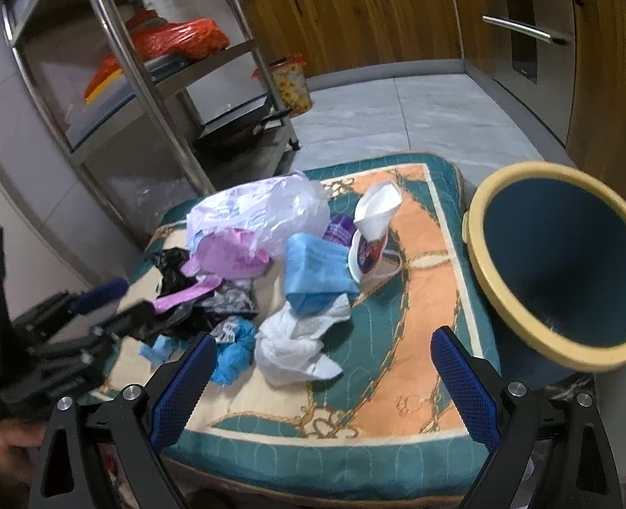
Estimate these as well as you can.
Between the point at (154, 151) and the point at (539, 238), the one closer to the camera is the point at (539, 238).
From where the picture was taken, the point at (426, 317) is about 22.1 centimetres away.
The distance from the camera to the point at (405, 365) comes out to 20.1 centimetres.
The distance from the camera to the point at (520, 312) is 16.4 centimetres.
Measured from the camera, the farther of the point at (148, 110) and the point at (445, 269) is the point at (148, 110).
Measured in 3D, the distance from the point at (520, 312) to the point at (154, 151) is 99.4 centimetres.
